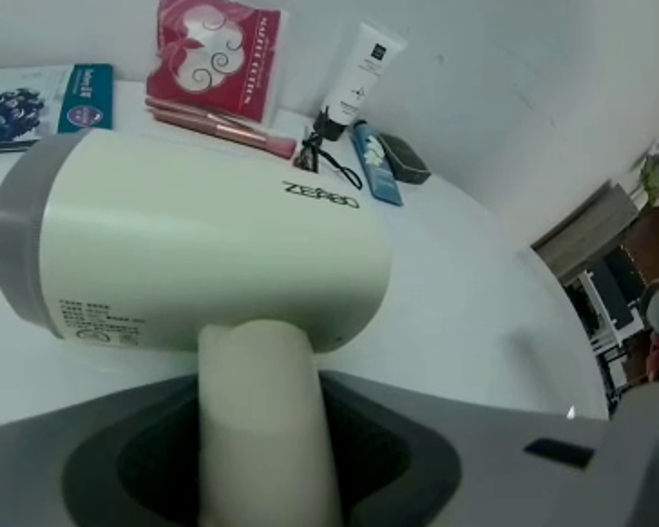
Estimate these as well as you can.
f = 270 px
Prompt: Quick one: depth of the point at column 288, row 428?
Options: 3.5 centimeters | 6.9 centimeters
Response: 6.9 centimeters

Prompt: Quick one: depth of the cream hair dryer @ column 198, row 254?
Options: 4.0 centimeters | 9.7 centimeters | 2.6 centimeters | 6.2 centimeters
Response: 6.2 centimeters

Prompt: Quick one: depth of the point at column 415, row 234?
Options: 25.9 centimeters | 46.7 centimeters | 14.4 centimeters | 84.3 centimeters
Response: 25.9 centimeters

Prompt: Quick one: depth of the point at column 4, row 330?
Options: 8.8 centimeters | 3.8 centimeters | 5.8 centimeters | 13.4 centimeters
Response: 5.8 centimeters

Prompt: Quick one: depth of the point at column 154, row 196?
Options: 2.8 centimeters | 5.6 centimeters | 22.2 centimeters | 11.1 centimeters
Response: 5.6 centimeters

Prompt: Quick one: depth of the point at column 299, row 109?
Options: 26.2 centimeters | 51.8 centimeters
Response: 26.2 centimeters

